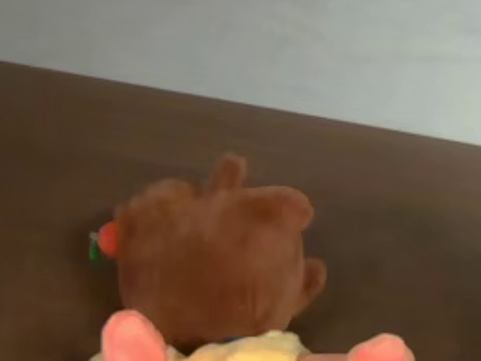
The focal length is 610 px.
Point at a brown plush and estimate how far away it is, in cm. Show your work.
Position in the image: (218, 274)
Edge pixels: (120, 295), (309, 220)
Size in the image = √((309 - 120)² + (295 - 220)²) = 203 px
True size ≈ 10.2 cm
Distance from the camera = focal length × true size / size in the image = 610 × 10.2 / 203 = 30.7 cm
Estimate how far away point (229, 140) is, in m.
0.551
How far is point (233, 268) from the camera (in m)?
0.290
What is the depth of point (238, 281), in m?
0.290
